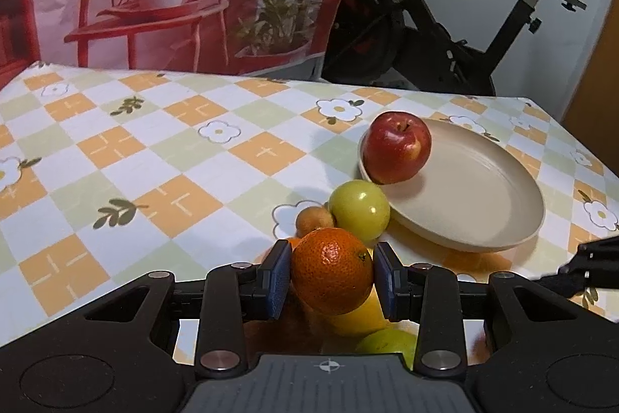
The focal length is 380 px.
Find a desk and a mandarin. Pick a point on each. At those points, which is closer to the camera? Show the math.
Desk: at (87, 143), depth: about 31.4 cm
Mandarin: at (333, 270), depth: about 13.3 cm
Depths: 13.3 < 31.4
Answer: mandarin
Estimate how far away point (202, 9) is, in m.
0.863
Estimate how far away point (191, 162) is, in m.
0.325
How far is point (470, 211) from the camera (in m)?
0.334
